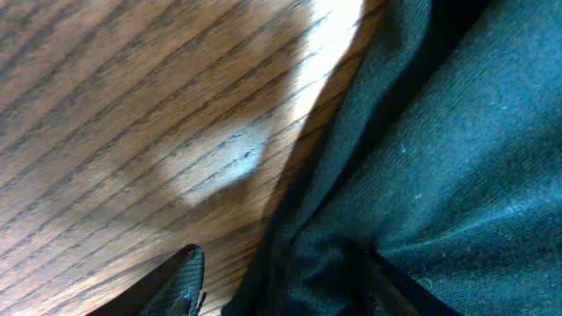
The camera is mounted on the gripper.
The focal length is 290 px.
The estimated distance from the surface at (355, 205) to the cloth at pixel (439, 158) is 0.03 meters.
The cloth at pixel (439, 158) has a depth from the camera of 0.09 meters.
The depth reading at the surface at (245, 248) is 0.11 meters.
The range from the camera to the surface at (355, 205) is 0.09 meters.
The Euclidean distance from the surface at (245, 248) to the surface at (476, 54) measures 0.10 meters.
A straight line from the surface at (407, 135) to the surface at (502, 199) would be 0.05 meters long.
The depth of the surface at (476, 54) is 0.08 meters.
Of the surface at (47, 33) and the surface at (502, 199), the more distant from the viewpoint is the surface at (502, 199).
